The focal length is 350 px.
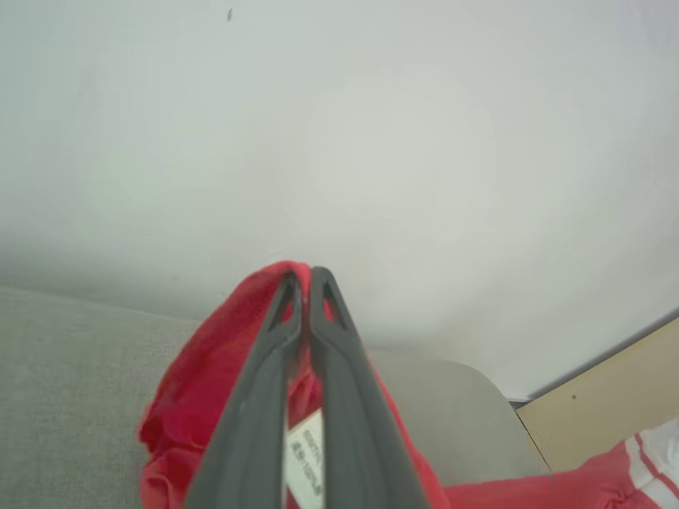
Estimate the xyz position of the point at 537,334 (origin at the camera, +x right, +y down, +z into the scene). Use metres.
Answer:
(0.535, 0.219, 0.966)

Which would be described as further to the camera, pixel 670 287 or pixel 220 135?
pixel 670 287

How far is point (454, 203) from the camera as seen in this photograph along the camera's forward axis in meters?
0.535

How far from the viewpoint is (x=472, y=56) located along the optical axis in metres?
0.402

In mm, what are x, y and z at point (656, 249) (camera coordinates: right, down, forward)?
(740, -12, 849)

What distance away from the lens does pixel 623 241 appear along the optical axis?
776mm

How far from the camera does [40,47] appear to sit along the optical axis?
0.801 feet

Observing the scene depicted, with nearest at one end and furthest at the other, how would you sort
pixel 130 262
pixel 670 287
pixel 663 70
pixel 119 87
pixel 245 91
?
1. pixel 119 87
2. pixel 245 91
3. pixel 130 262
4. pixel 663 70
5. pixel 670 287

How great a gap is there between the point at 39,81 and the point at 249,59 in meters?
0.180

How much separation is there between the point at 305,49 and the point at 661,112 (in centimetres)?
58.3

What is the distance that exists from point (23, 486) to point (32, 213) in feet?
0.883

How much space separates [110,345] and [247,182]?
0.219 meters

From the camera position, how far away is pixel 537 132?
50.8 cm

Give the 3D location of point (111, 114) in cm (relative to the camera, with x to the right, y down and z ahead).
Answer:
(-20.9, -13.0, 29.3)

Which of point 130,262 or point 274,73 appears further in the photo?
point 130,262

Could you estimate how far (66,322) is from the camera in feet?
0.849

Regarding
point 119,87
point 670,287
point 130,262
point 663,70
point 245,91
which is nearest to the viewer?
point 119,87

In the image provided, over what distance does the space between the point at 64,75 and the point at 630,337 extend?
149.0 cm

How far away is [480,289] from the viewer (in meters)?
0.717

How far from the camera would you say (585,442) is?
1.012 metres

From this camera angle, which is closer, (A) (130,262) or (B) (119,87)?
(B) (119,87)

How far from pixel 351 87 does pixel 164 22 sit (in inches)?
7.26

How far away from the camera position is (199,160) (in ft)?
1.149
